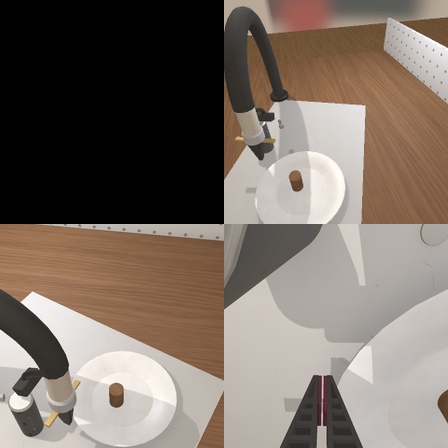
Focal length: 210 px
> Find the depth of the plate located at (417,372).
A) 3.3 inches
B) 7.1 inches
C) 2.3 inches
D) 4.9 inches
B)
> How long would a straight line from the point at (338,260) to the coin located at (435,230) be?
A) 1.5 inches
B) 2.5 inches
B)
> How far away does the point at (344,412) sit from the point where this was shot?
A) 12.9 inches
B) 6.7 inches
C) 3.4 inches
C)
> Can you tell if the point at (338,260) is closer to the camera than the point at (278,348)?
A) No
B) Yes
B)
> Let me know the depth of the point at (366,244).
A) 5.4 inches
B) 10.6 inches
A)
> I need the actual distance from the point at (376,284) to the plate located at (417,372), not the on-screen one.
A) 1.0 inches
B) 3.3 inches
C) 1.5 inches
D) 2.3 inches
B)
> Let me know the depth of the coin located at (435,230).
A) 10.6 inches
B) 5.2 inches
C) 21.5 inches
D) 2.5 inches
B)
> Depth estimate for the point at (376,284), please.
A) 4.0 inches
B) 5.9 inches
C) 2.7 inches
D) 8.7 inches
B)
